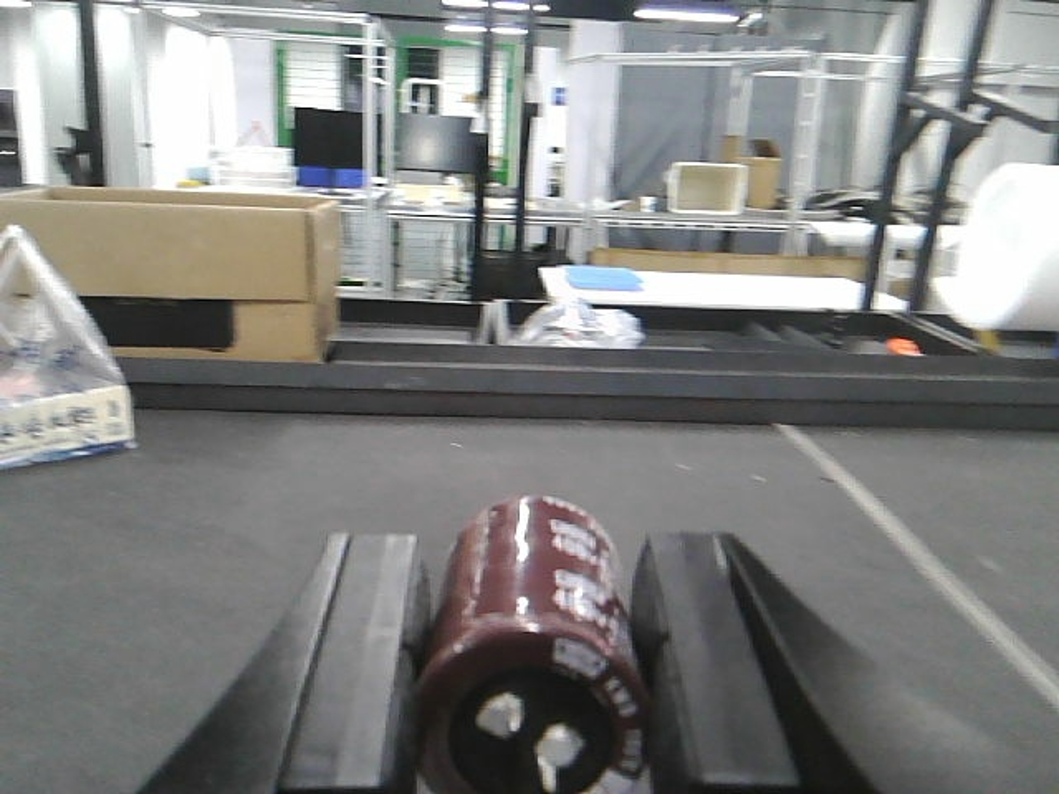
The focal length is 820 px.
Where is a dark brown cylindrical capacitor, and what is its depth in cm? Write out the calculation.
Position in the image: (530, 645)
Edge pixels: (427, 645), (631, 645)
Span in pixels = 631 - 427 = 204 px
Physical span ≈ 2.5 cm
Depth = focal length × physical span / span in pixels = 820 × 2.5 / 204 = 10.0 cm
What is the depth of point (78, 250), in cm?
106.1
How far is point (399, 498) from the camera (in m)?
0.90
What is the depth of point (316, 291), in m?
1.12
